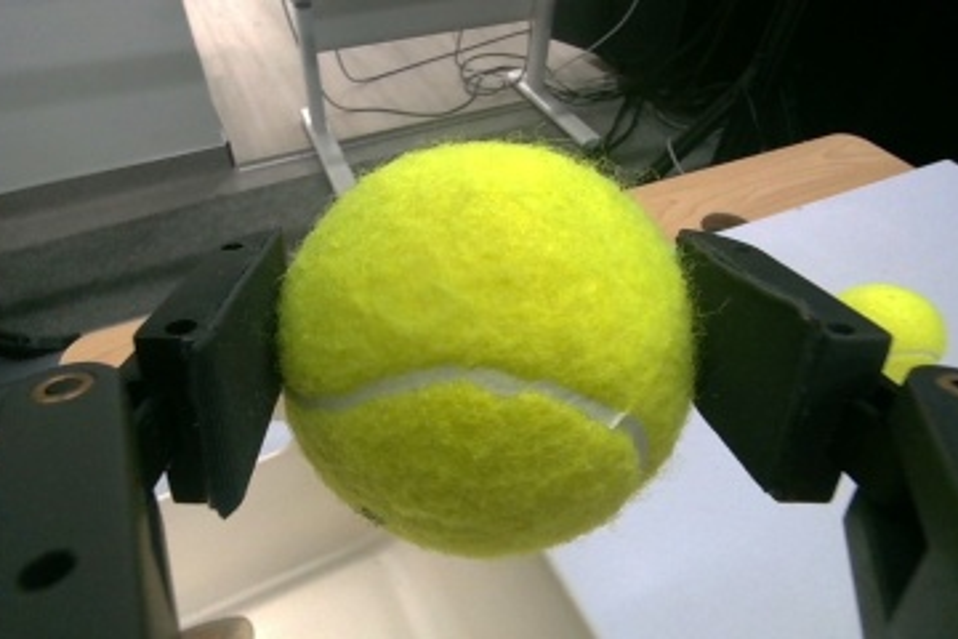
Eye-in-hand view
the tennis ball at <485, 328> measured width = 6.9cm
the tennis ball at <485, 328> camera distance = 8.1cm
